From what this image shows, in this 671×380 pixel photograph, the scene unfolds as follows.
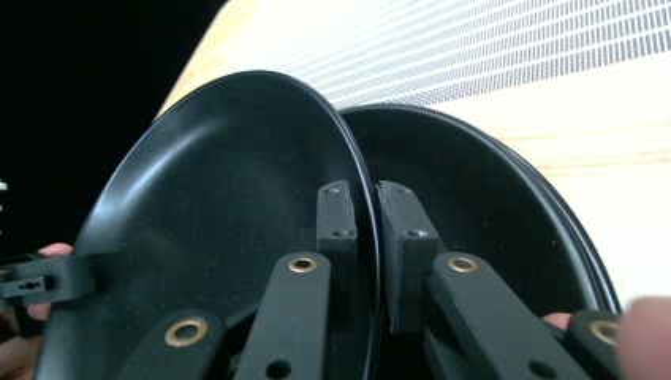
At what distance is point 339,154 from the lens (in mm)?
118

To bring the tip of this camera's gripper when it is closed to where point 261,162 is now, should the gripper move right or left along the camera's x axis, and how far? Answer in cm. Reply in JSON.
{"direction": "left", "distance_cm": 4.5}

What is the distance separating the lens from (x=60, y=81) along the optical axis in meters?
0.977

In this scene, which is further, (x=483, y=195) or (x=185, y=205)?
(x=185, y=205)

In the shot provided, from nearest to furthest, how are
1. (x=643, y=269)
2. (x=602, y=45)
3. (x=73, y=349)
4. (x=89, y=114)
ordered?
1. (x=643, y=269)
2. (x=602, y=45)
3. (x=73, y=349)
4. (x=89, y=114)

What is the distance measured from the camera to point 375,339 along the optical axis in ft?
0.258

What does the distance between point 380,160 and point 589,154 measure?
85 millimetres

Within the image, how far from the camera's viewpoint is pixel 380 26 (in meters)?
0.274

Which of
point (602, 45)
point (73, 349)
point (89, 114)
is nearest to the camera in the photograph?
point (602, 45)

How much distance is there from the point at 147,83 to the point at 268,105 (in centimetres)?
117.1

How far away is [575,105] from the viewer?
0.148m

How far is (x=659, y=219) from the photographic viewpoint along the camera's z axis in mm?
113

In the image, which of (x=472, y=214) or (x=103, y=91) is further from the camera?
(x=103, y=91)

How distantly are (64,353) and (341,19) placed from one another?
319 mm

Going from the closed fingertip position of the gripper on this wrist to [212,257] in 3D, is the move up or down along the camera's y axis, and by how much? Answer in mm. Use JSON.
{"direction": "down", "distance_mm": 28}

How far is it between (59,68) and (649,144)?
4.200ft

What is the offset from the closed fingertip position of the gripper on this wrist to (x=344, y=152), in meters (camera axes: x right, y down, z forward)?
(-0.006, -0.019, 0.001)

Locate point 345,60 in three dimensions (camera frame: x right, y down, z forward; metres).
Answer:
(0.009, -0.104, 0.279)

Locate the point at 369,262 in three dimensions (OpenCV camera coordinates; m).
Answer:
(0.009, 0.018, 0.087)

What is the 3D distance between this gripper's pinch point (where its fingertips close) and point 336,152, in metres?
0.023

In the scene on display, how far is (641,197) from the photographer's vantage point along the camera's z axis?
0.389ft

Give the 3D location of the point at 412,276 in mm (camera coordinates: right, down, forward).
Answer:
(16, 18, 73)

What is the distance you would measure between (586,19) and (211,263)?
8.70 inches

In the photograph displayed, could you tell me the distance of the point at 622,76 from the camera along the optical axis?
0.142 m

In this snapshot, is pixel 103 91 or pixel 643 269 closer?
pixel 643 269

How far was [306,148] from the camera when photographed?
145 mm

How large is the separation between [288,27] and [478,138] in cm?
32.2
